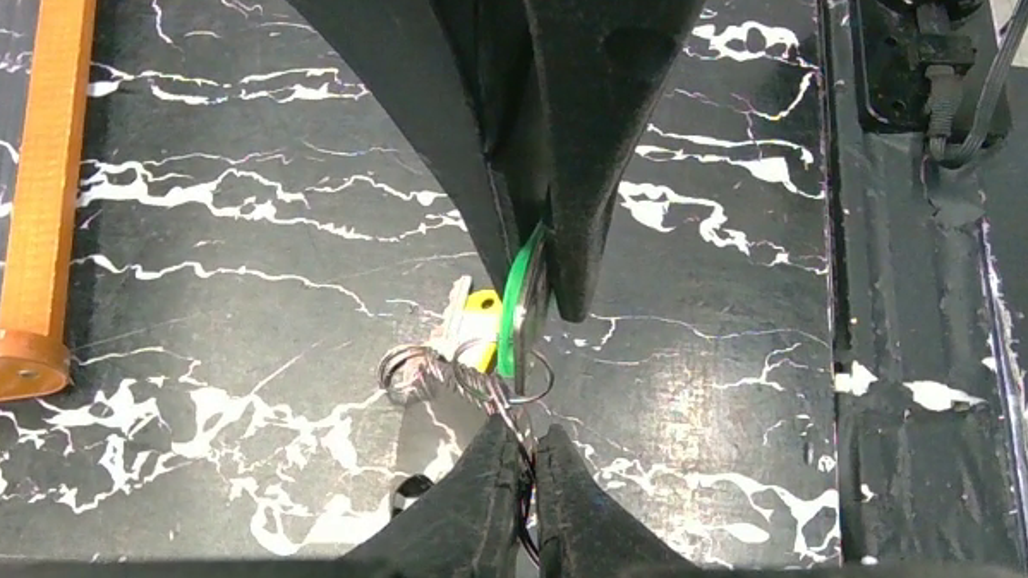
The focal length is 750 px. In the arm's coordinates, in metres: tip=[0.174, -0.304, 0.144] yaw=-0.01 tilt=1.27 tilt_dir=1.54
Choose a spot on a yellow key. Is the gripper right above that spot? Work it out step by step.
Yellow key: at (476, 314)
Where the gripper would land: (525, 429)
Offset right in the picture ≈ -0.015 m
Offset up in the picture ≈ 0.086 m
Picture right, in the arm's axes = (cos(yaw), sin(yaw)) = (cos(-0.01), sin(-0.01)) = (1.000, -0.010)
Picture up, in the arm's axes = (-sin(yaw), cos(yaw)) = (0.010, 1.000)
Move = offset right × picture right + offset up × picture up = -0.015 × (1.000, -0.010) + 0.086 × (0.010, 1.000) = (-0.014, 0.086) m
New position = tip + move = (0.174, -0.304) + (-0.014, 0.086) = (0.160, -0.218) m
Distance to move = √((-0.014)² + 0.086²) = 0.087 m
Lined up (within 0.02 m)? 0.087 ≥ 0.02, so no
